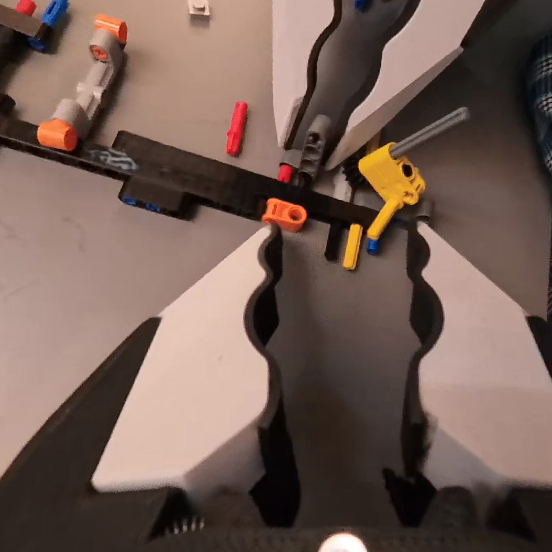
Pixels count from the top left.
What is the true 3D distance from the surface at (465, 397) to the surface at (116, 83)? Answer: about 0.166 metres
what's the real distance the surface at (350, 312) to the surface at (493, 133) Answer: about 0.122 metres
Compare the depth of the surface at (124, 140) and the surface at (418, 311); which is closer to the camera? Answer: the surface at (418, 311)
Let me know the depth of the surface at (493, 133). Answer: about 0.194 metres
How much distance separates the camera from the surface at (116, 83)? Answer: about 0.172 metres
